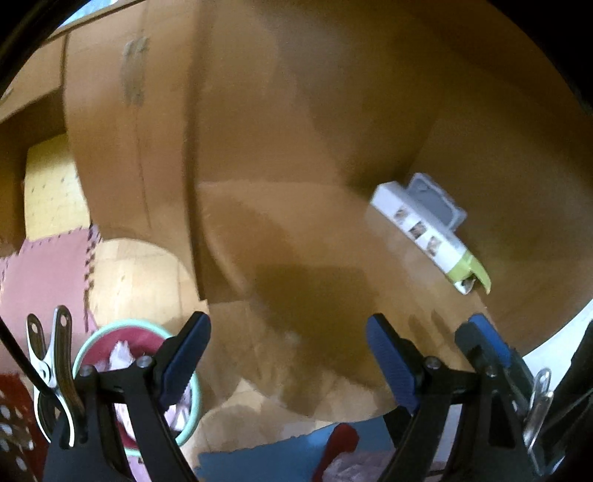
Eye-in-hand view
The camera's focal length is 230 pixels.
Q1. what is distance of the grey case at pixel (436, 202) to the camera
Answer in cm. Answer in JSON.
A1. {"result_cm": 32.1}

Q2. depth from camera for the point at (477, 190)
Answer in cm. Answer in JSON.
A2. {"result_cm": 26.1}

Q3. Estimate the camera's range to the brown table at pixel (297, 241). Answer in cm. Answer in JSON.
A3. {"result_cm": 25.6}

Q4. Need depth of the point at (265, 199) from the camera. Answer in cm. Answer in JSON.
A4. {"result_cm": 29.3}

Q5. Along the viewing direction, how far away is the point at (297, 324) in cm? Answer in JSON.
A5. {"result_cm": 18.8}

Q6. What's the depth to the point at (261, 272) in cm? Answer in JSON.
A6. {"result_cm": 21.6}

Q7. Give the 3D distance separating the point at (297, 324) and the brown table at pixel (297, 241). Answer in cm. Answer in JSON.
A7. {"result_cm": 10.0}

